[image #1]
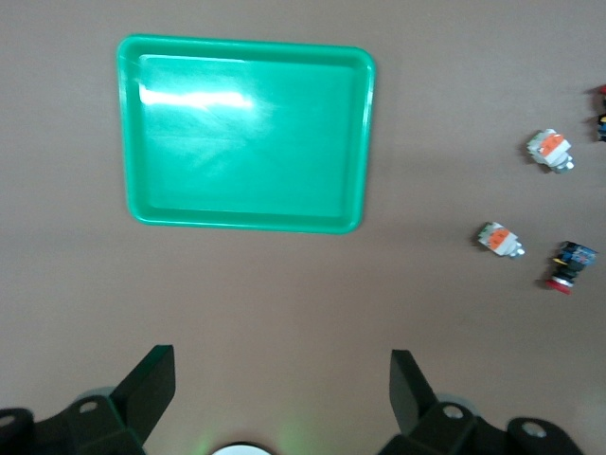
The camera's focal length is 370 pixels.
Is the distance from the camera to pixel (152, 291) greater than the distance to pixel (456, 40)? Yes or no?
yes

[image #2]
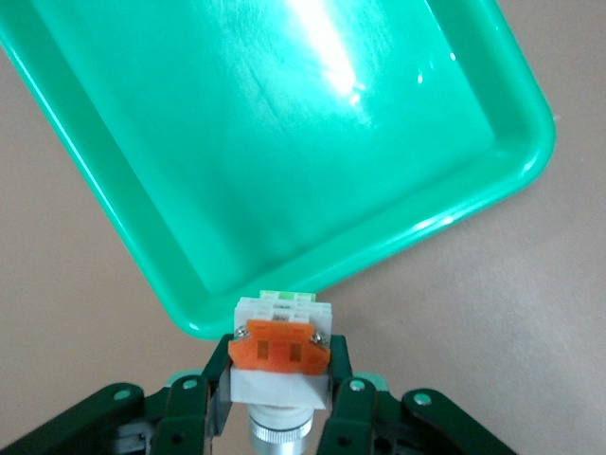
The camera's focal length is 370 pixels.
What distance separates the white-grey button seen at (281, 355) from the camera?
About 13.0 centimetres from the camera.

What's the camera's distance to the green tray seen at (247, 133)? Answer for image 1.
About 52.3 centimetres from the camera.

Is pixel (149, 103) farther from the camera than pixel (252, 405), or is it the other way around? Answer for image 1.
I think pixel (252, 405).

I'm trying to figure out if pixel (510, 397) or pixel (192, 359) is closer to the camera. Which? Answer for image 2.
Pixel (510, 397) sits closer.

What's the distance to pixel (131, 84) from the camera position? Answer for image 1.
It's roughly 49.0 centimetres from the lens.

